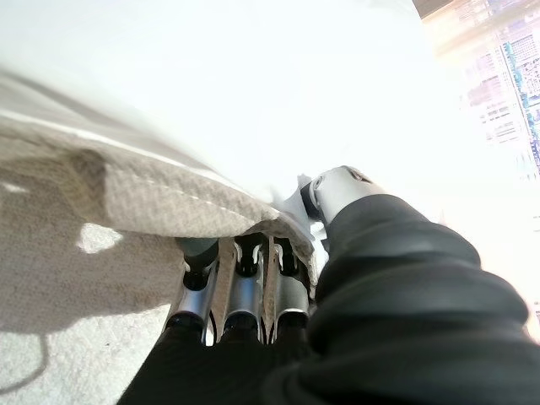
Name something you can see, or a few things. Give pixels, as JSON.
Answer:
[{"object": "rough off-white bedspread", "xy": [77, 278]}, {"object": "white cloth", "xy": [210, 134]}]

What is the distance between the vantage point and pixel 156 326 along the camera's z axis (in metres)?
0.140
